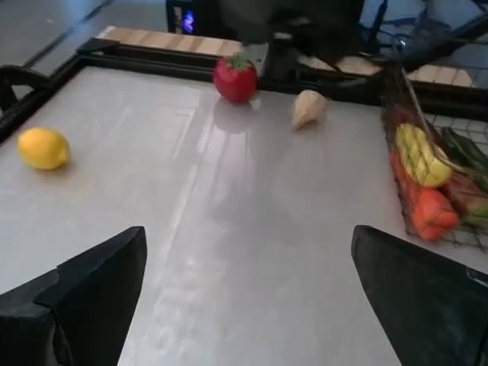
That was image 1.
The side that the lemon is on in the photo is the left.
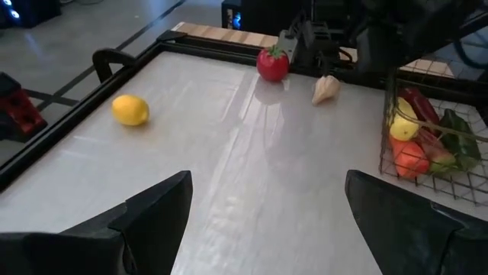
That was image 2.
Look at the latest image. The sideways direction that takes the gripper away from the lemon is right.
